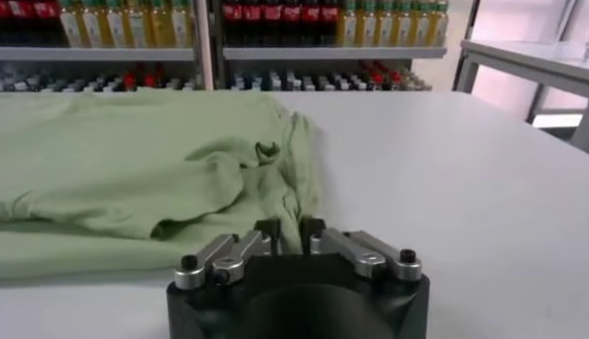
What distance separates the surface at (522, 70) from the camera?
87.6cm
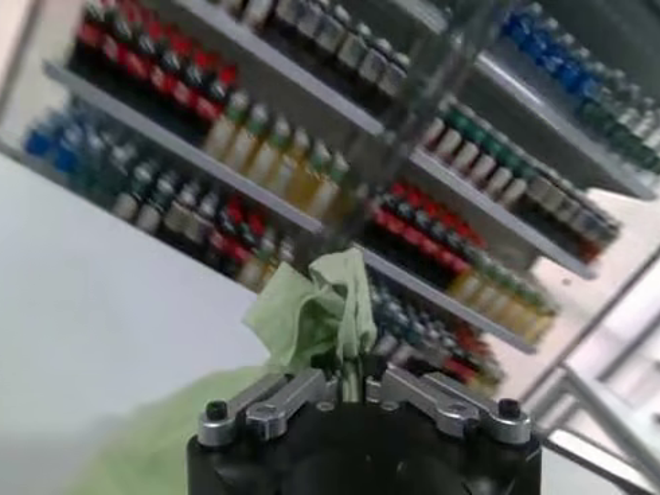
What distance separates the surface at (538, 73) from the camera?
145.2cm
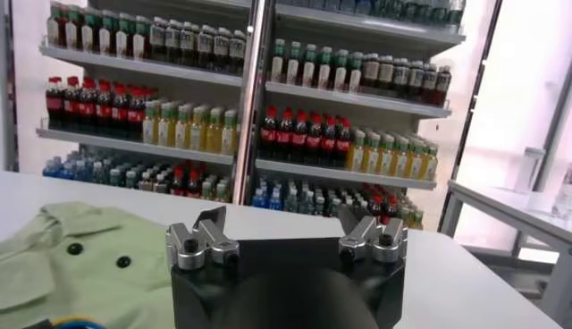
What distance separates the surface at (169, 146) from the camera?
136.9cm
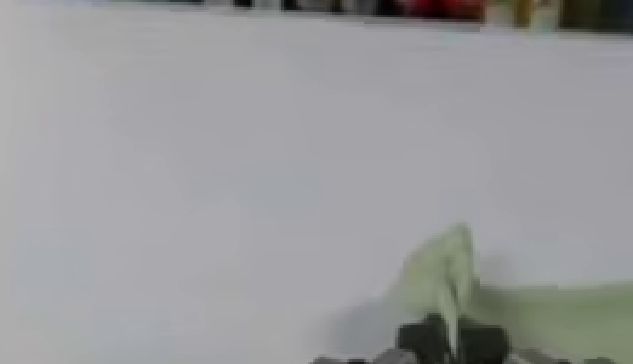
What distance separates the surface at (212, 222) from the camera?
26.9cm
